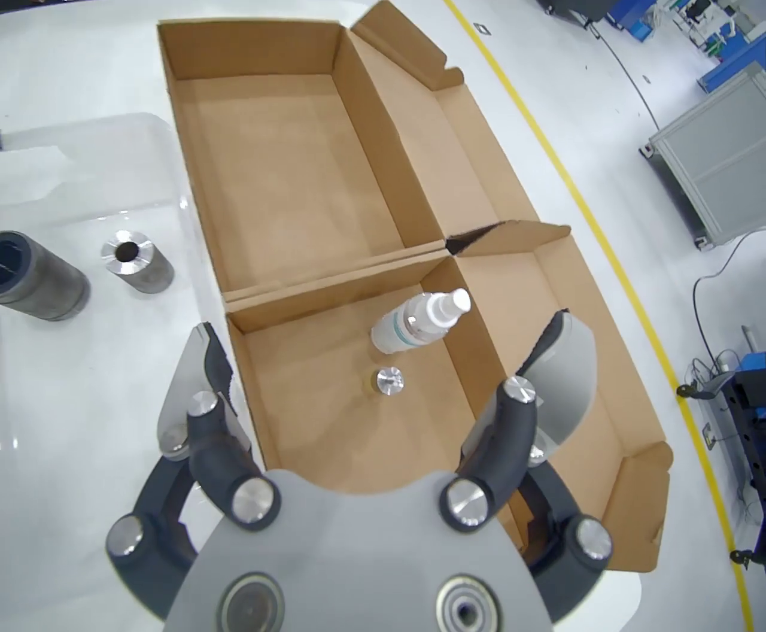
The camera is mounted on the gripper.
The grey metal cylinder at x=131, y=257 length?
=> 58 mm
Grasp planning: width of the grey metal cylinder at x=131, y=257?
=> 36 mm
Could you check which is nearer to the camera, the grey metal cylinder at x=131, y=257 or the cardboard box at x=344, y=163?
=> the grey metal cylinder
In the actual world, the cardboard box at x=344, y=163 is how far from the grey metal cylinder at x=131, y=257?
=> 250 mm
